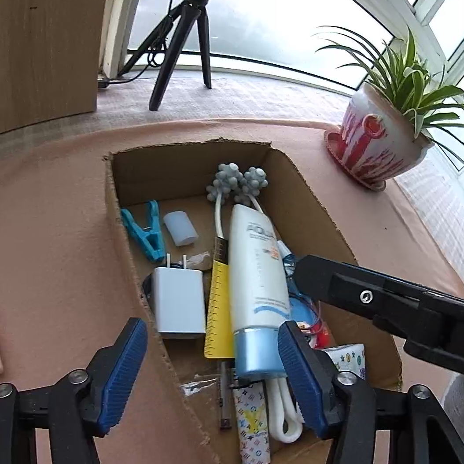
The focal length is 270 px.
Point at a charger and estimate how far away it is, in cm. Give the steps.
Location: (178, 290)
Opposite edges: (176, 267), (180, 338)
Size in pixels = √((180 − 176)² + (338 − 267)²) = 71 px
Real size ≈ 4.9 cm
Depth = focal length × real size / size in pixels = 270 × 4.9 / 71 = 18.6 cm
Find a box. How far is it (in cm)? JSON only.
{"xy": [173, 174], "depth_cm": 22.9}
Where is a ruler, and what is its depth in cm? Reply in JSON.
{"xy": [219, 336], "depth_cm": 18.0}
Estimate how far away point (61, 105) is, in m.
0.261
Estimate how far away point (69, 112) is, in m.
0.275
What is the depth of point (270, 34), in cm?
45.9
